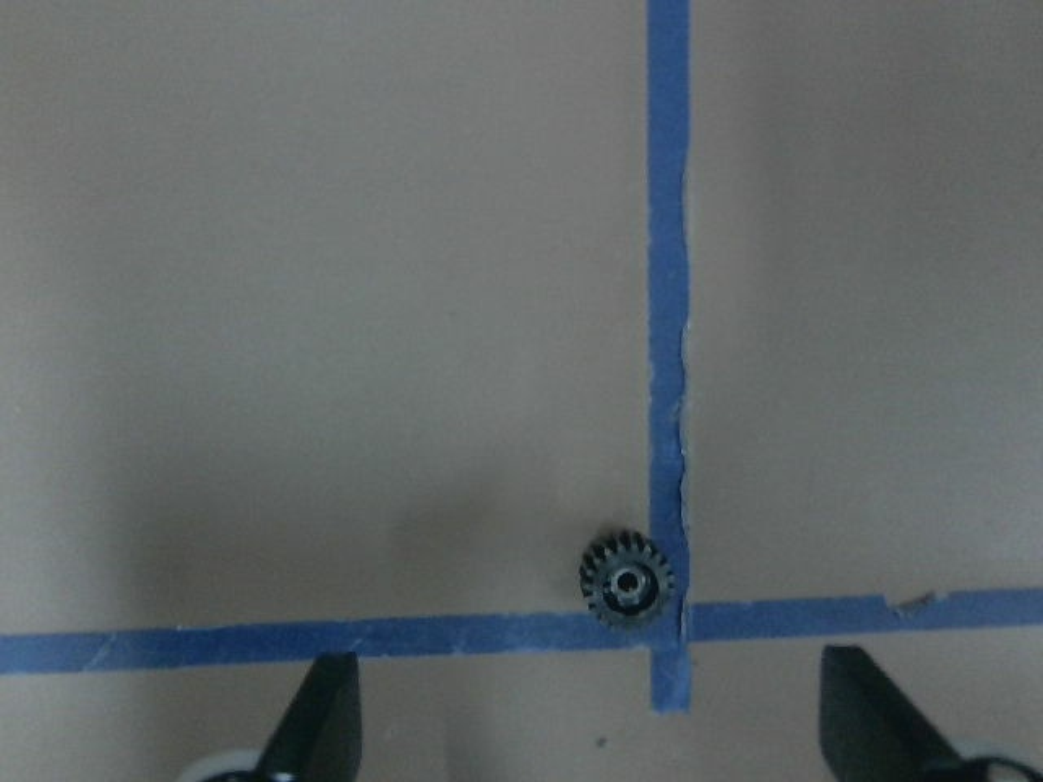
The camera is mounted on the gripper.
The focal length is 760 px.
Question: Find the depth of the gear at <624, 574>.
A: 183 millimeters B: 359 millimeters
Answer: A

Question: Before I do anything, I need to know how wide the gear at <624, 574> is.
Answer: 21 millimeters

